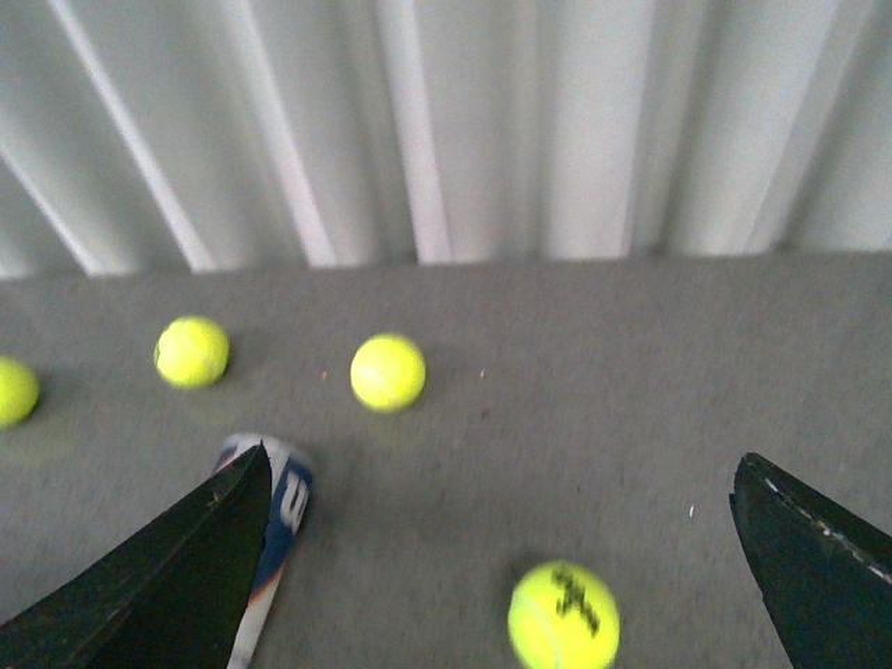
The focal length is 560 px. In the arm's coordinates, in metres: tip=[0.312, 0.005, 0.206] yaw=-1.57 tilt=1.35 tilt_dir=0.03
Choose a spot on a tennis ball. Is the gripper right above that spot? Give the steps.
Tennis ball: pixel (562, 613)
Where the gripper would land: below the image
Error right in the image ≈ 0.027 m
Error up in the image ≈ 0.071 m
Image right, in the arm's axes = (cos(yaw), sin(yaw)) = (cos(-1.57), sin(-1.57)) = (0.001, -1.000)
Image up, in the arm's axes = (-sin(yaw), cos(yaw)) = (1.000, 0.001)
Move = error right · image right + error up · image up = 0.027 · (0.001, -1.000) + 0.071 · (1.000, 0.001) = (0.071, -0.027) m
Goal = tip + move = (0.312, 0.005) + (0.071, -0.027) = (0.383, -0.022) m
Distance to move = √(0.071² + (-0.027)²) = 0.076 m
Lined up (within 0.02 m)? 0.076 ≥ 0.02, so no
